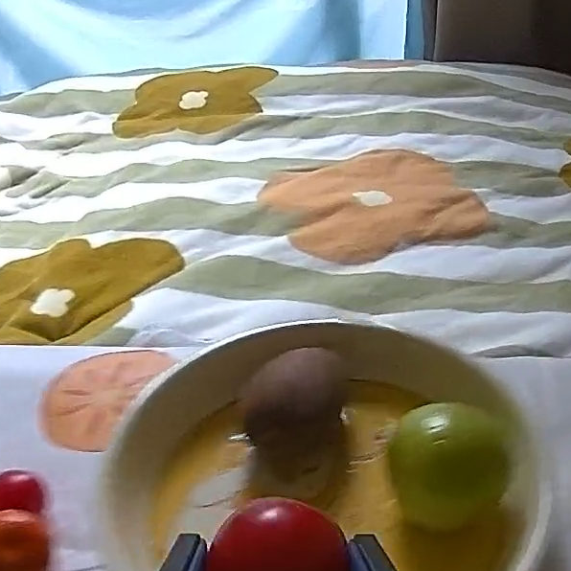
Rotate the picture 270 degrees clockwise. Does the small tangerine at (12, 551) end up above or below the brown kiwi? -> below
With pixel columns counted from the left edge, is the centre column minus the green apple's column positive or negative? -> negative
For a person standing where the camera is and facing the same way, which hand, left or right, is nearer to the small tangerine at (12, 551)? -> left
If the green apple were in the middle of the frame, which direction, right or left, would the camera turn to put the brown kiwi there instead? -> left
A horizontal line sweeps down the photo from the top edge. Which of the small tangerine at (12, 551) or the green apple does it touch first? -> the green apple
